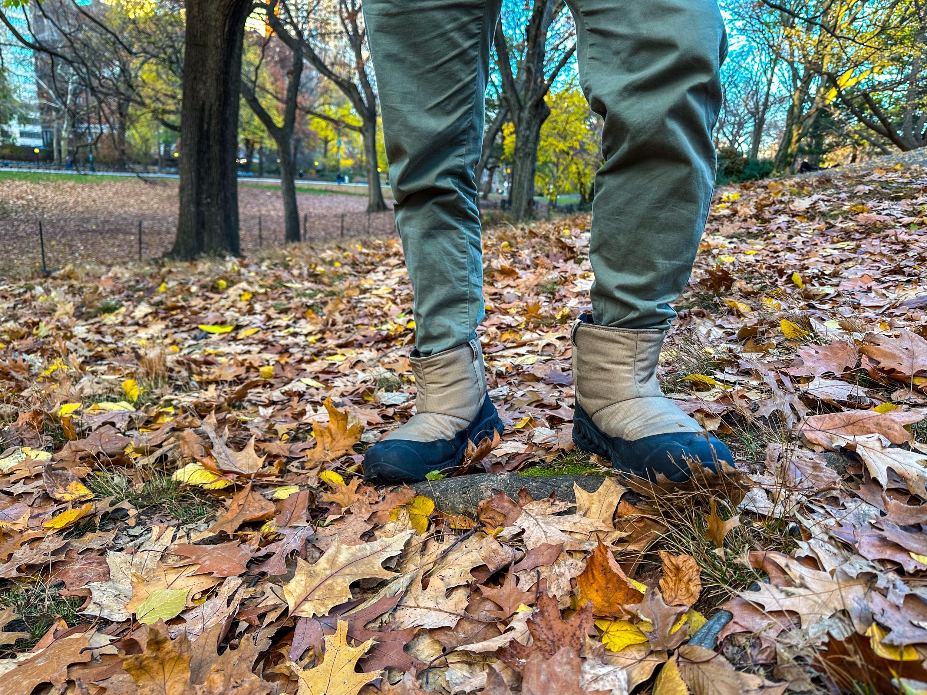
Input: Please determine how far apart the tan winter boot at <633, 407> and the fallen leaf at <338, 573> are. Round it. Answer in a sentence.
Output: That's roughly 37cm.
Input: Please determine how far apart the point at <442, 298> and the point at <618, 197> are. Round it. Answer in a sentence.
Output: That's roughly 27cm.
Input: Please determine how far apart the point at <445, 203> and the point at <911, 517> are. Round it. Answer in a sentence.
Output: That's roughly 60cm.
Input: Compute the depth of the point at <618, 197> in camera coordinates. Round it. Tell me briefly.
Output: 76cm, roughly.
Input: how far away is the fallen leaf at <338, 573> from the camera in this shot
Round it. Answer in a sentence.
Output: I'd estimate 73cm.
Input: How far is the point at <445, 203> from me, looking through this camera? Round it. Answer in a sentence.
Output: The depth is 89cm.
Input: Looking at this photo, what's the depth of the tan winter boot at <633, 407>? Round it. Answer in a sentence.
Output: The depth is 79cm.
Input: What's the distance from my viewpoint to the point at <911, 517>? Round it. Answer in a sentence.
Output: I'd estimate 63cm.
